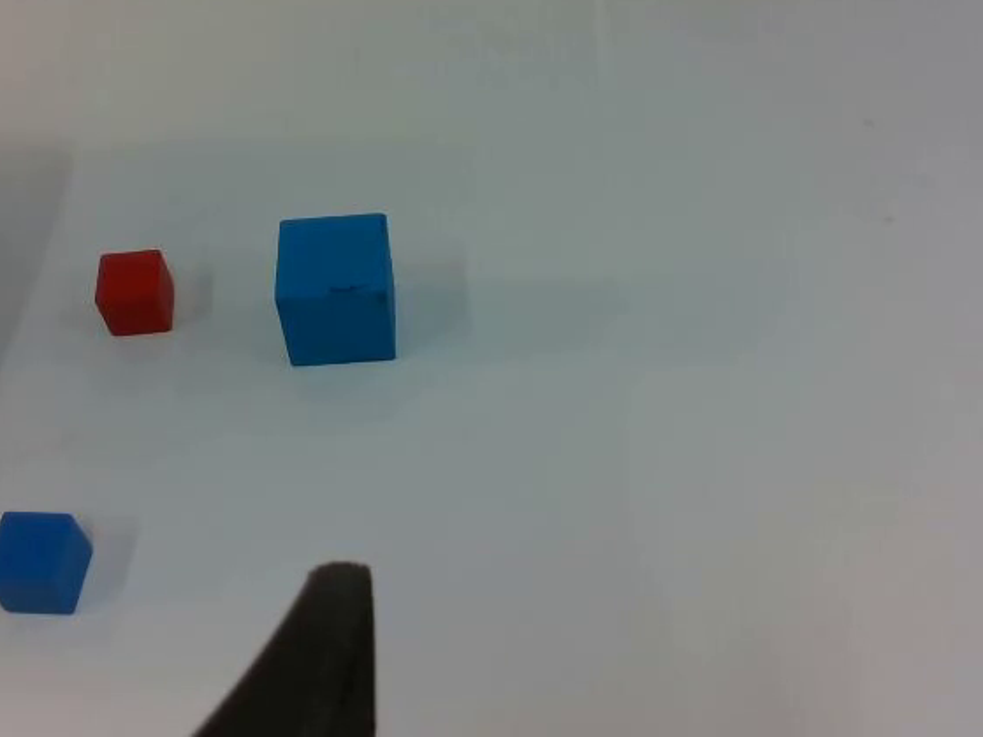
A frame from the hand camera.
the small blue block seen at (333, 266) camera distance:
47 centimetres
the small red cube seen at (132, 284) depth value:
50 centimetres
object width the small blue block seen at (333, 266):
5 centimetres
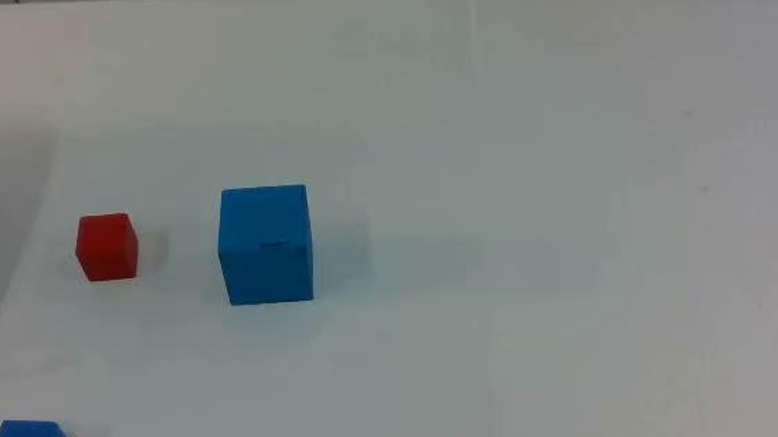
the small blue block seen at (266, 226) camera distance:
47 centimetres
the red block seen at (107, 240) depth value:
50 centimetres
object width the red block seen at (107, 240):
4 centimetres
